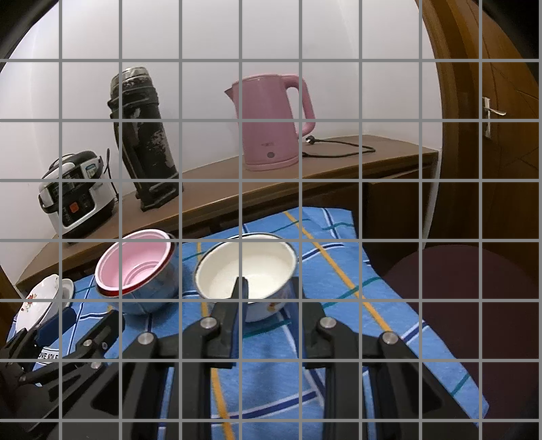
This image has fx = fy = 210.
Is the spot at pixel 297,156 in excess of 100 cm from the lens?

no

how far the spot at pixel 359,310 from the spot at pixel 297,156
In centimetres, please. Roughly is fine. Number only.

40

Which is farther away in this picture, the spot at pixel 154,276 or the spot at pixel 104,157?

spot at pixel 104,157

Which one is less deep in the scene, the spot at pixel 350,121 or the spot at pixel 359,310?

spot at pixel 359,310

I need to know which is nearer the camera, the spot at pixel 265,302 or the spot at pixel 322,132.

spot at pixel 265,302

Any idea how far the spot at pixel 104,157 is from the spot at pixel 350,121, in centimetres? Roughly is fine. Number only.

99

